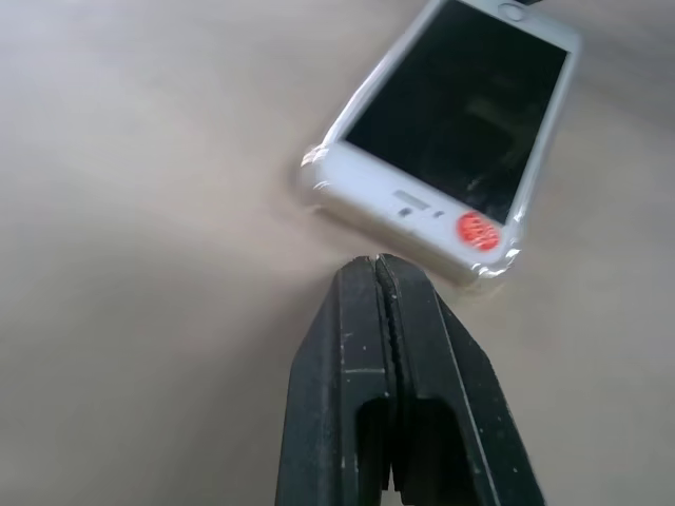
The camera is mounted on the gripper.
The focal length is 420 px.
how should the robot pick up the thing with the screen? grip it gently by the edges of its case and avoid pressing on the screen.
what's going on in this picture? a dark gripper with its jaws closed is pointing at a white phone in a clear case with a red sticker, lying on a plain greyish surface.
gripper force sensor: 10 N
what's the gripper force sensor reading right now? the gripper force sensor reads 10 N.
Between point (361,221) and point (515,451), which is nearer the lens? point (515,451)
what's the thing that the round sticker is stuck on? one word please phone
